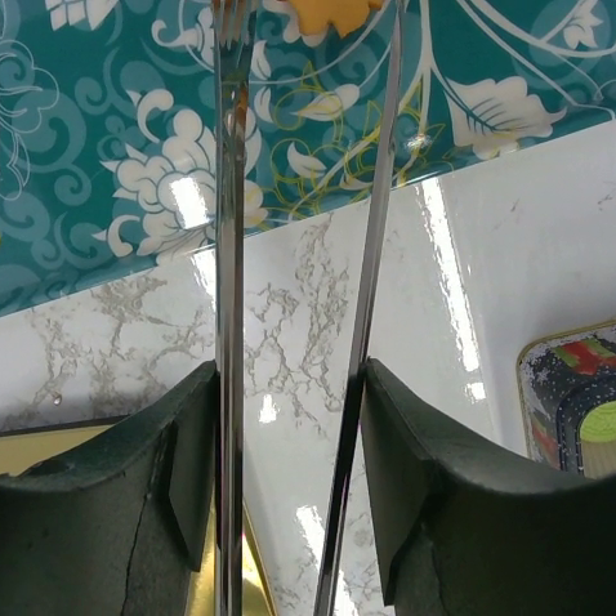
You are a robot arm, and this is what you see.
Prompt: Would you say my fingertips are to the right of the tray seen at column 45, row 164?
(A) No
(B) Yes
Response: (B) Yes

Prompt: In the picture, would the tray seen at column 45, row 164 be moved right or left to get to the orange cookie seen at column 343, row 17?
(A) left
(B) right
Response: (B) right

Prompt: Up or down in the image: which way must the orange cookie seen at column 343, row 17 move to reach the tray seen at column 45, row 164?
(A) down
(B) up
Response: (A) down

